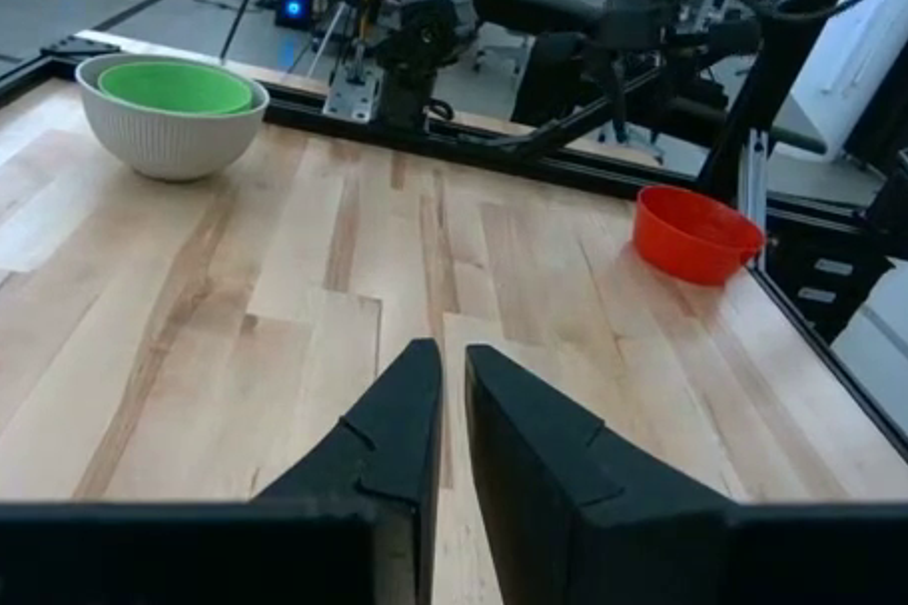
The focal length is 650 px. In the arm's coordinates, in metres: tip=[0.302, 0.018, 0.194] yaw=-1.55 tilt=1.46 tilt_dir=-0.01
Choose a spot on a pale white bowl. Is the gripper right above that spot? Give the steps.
Pale white bowl: pixel (174, 146)
Going straight down, the gripper lands: below the picture
Gap right in the picture ≈ -0.156 m
Gap up in the picture ≈ 0.381 m
Picture right, in the arm's axes = (cos(yaw), sin(yaw)) = (cos(-1.55), sin(-1.55)) = (0.021, -1.000)
Picture up, in the arm's axes = (-sin(yaw), cos(yaw)) = (1.000, 0.021)
Move = gap right × picture right + gap up × picture up = -0.156 × (0.021, -1.000) + 0.381 × (1.000, 0.021) = (0.378, 0.164) m
Target = tip + move = (0.302, 0.018) + (0.378, 0.164) = (0.680, 0.182) m
Distance to move = √(0.378² + 0.164²) = 0.412 m
Lined up (within 0.02 m)? 0.412 ≥ 0.02, so no
